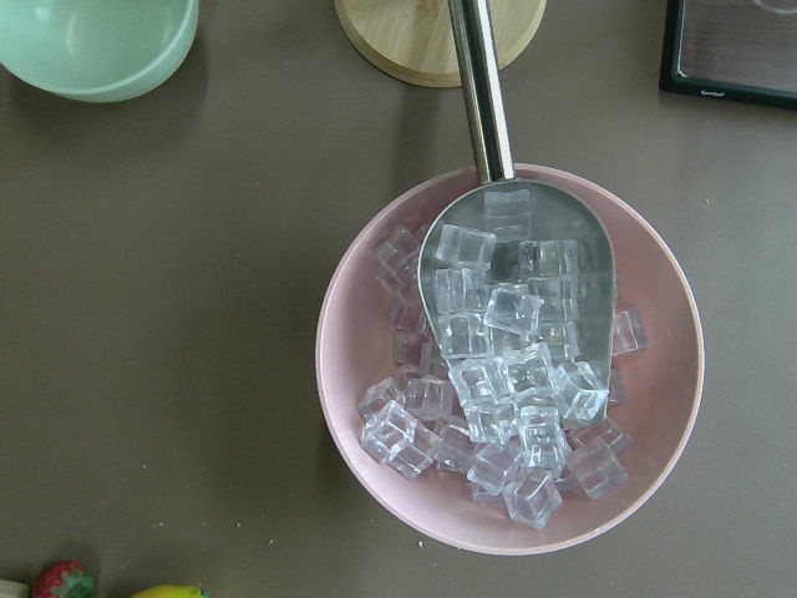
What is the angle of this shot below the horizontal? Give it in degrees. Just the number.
86
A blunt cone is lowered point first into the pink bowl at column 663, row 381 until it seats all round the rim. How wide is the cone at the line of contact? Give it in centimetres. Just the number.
19.1
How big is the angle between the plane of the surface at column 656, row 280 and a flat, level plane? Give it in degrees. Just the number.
78
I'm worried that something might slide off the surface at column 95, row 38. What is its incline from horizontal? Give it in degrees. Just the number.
6
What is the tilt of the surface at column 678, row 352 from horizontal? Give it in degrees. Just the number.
80
